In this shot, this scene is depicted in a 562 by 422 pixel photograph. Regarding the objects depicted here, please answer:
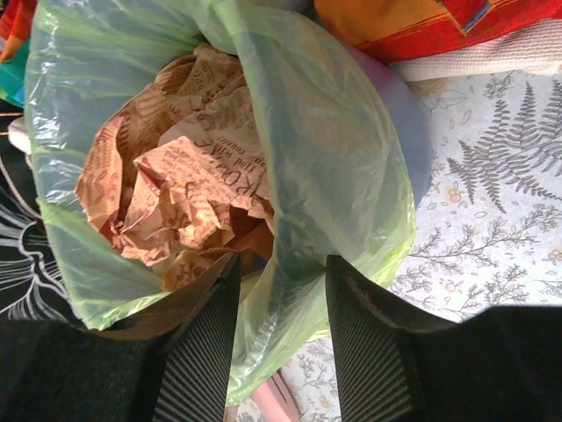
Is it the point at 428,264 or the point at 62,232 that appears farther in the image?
the point at 428,264

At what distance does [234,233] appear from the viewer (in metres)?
0.236

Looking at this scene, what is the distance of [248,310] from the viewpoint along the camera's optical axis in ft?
0.439

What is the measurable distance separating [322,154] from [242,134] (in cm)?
5.8

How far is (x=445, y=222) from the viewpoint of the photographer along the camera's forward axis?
0.342 metres

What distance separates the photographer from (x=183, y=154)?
0.517ft

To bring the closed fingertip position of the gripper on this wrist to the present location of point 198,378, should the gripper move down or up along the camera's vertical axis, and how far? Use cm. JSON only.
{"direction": "down", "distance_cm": 2.0}

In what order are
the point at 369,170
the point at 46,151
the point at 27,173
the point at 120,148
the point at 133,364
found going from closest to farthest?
the point at 133,364 → the point at 369,170 → the point at 120,148 → the point at 46,151 → the point at 27,173

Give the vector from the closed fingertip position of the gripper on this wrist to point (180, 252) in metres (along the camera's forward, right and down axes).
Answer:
(0.099, -0.074, 0.008)

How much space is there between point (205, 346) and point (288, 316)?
0.050 meters

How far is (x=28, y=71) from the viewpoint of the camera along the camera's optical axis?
22.6cm

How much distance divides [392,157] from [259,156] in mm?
67

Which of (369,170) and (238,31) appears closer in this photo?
(238,31)

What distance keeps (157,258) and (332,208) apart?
120 mm

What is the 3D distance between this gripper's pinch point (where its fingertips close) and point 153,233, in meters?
0.090

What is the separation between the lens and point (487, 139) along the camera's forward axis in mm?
305

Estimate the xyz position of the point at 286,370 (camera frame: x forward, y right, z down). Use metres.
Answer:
(0.536, 0.007, 0.244)

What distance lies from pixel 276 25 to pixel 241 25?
0.019 m

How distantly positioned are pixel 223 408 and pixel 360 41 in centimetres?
31.5

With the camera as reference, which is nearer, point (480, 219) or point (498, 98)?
point (498, 98)

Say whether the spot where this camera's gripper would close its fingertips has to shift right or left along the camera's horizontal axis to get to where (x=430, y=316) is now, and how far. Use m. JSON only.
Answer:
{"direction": "right", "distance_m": 0.034}

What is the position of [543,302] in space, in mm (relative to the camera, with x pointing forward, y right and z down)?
(302, 234, 78)

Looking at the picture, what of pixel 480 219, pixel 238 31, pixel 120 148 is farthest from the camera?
pixel 480 219

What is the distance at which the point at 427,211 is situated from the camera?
351mm

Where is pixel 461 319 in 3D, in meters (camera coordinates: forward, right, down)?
(0.349, 0.185, 0.107)

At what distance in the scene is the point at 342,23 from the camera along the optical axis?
31.4 cm

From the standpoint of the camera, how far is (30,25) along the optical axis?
15.71 inches
